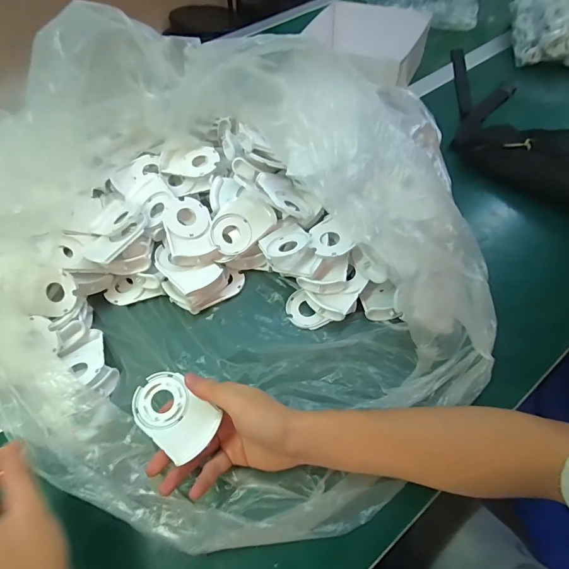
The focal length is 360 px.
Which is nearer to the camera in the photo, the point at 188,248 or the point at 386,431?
the point at 386,431

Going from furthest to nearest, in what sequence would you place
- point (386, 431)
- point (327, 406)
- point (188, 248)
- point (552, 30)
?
point (552, 30)
point (188, 248)
point (327, 406)
point (386, 431)

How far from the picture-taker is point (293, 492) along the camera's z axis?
340mm

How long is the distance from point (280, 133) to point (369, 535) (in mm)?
442

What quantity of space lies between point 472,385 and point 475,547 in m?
0.234

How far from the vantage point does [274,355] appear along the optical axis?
1.369 ft

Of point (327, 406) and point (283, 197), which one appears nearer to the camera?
point (327, 406)

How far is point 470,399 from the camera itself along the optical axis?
1.248ft

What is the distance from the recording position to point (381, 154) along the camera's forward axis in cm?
39.4

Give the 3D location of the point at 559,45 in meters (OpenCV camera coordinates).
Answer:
(0.513, -0.447, 0.680)

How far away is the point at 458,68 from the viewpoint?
2.447 ft

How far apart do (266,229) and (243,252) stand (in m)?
0.042

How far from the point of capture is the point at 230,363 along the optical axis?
41.7cm

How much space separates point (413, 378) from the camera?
0.390 m

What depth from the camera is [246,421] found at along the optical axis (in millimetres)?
312

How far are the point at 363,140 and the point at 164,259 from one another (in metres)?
0.271

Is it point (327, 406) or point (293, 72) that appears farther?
point (293, 72)

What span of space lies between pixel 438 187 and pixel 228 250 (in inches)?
9.90

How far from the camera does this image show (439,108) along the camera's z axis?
0.687m

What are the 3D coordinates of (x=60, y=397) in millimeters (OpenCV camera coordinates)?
(-221, 111, 359)

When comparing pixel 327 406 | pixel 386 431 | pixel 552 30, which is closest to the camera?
pixel 386 431

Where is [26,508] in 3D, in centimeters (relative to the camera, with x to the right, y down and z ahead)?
(-18.5, 16.0, 26.1)
